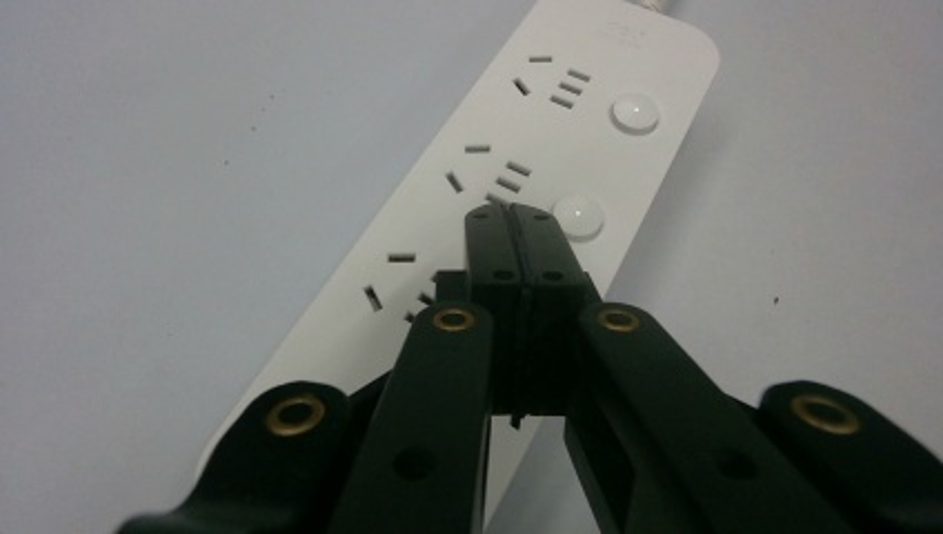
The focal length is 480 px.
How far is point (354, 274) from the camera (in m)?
0.13
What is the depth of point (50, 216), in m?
0.18
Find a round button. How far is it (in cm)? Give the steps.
Location: (579, 216)
Opposite edges: (569, 197), (591, 236)
Size in pixels = √((591 - 569)² + (236 - 197)²) = 45 px
Real size ≈ 1.3 cm
Depth = focal length · real size / size in pixels = 480 · 1.3 / 45 = 13.9 cm
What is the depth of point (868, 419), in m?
0.06
